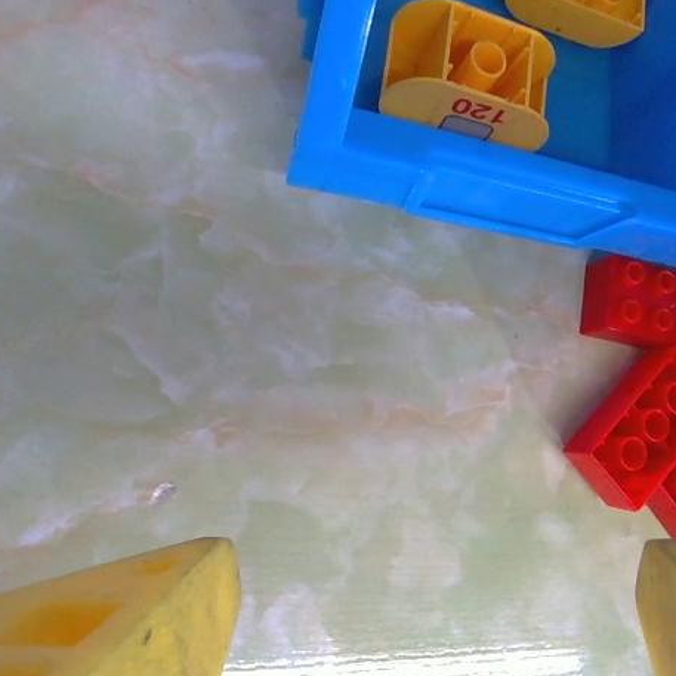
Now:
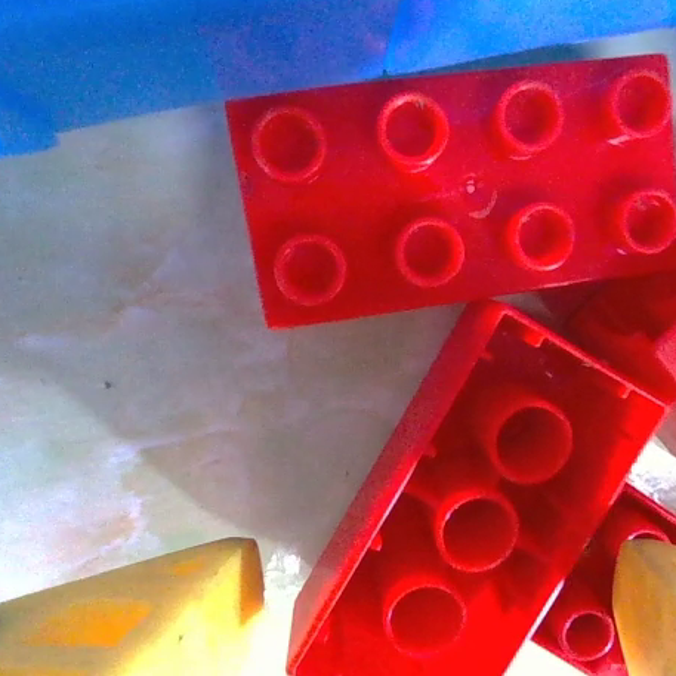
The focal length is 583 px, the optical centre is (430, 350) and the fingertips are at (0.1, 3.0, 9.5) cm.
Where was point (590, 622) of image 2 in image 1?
out of view
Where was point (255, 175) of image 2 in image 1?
[621, 278]
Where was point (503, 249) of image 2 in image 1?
out of view
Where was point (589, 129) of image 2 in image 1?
out of view
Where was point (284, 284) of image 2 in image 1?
[625, 312]
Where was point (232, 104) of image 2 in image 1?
[619, 255]
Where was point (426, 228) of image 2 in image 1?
[664, 311]
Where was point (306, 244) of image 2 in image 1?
[632, 302]
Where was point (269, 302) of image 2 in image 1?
[616, 316]
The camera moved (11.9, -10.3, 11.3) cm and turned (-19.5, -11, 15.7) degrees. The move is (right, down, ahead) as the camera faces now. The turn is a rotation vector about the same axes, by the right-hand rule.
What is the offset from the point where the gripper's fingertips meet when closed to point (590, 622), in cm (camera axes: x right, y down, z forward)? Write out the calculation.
Same point in image 1: out of view, so can't triangulate
Depth by eye ≈ 10.0 cm
Right of the camera = (x - centre x) · depth / focal length = (590 - 430) · 10.0 / 583 = 2.7 cm
Down from the camera = (y - centre y) · depth / focal length = (622 - 350) · 10.0 / 583 = 4.7 cm
From the fingertips = (right, down, depth) - fingertips = (2.7, 4.7, 10.0) - (0.1, 3.0, 9.5) = (2.6, 1.7, 0.5) cm
Between the fingers? maybe
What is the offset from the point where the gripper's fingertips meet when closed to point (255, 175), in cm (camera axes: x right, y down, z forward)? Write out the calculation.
Same point in image 1: (621, 278)
Lens distortion: small
With the camera's turn undone = (621, 278) rotated by (19.5, 11, -15.7) degrees = (726, -38)
Parallax in x = 726 - 255 = 471 px
Pixels from centre = 726 - 430 = 296 px
Depth = (focal length · move right - pixels from centre · move ahead) / parallax = (583 · 11.9 - 296 · 11.3) / 471 = (6937.7 - 3344.8) / 471 = 3592.9 / 471 = 7.6 cm
Right of the camera = (x - centre x) · depth / focal length = (255 - 430) · 7.6 / 583 = -2.3 cm
Down from the camera = (y - centre y) · depth / focal length = (175 - 350) · 7.6 / 583 = -2.3 cm
From the fingertips = (right, down, depth) - fingertips = (-2.3, -2.3, 7.6) - (0.1, 3.0, 9.5) = (-2.4, -5.3, -1.9) cm
Between the fingers? no
